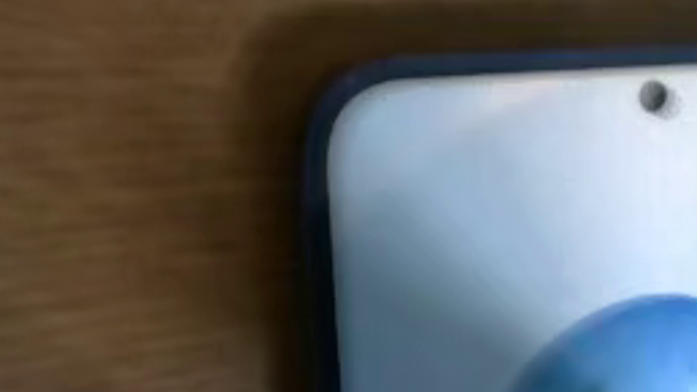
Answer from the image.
Depth estimate for pixel (214, 314), please.
A. 9 centimetres
B. 5 centimetres
-> A.
Estimate how far from the lens pixel (506, 71) is.
A. 18 centimetres
B. 4 centimetres
C. 8 centimetres
D. 2 centimetres
-> C.
What is the direct line distance between pixel (687, 28) and pixel (506, 71) in centimeters?
-> 3 centimetres.
So how far is pixel (317, 341) from pixel (560, 63)?
A. 4 centimetres
B. 6 centimetres
C. 11 centimetres
-> A.
Find the depth of pixel (687, 28).
A. 14 centimetres
B. 7 centimetres
C. 20 centimetres
D. 10 centimetres
-> D.
